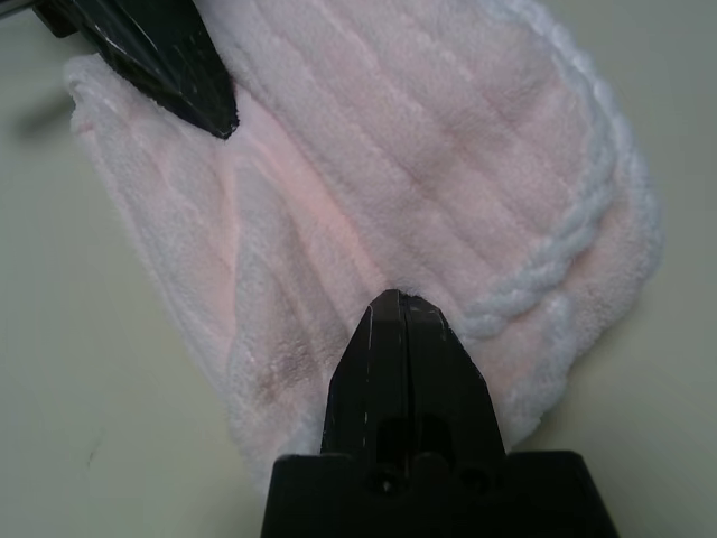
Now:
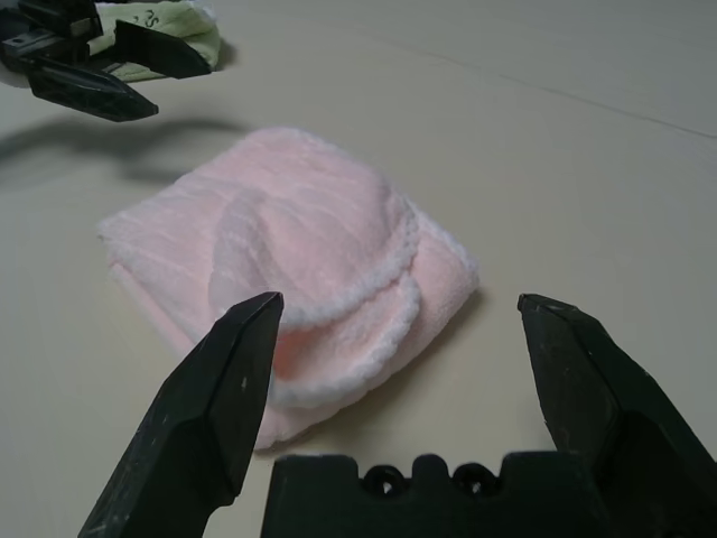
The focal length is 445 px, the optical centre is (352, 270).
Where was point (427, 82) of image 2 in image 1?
out of view
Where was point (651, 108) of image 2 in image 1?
out of view
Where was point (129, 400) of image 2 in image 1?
[98, 381]
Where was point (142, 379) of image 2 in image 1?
[120, 347]
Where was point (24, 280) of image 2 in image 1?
out of view
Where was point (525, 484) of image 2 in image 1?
on the gripper
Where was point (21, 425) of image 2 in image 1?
out of view
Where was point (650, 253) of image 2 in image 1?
out of view
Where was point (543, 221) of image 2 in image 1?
out of view
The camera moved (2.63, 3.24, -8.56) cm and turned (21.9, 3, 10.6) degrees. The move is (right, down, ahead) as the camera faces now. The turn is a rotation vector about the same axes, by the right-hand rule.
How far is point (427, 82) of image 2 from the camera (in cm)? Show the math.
Match in image 1: out of view, so can't triangulate
Depth: about 42.1 cm
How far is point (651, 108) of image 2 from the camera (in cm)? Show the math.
Match in image 1: out of view, so can't triangulate
Depth: about 37.9 cm
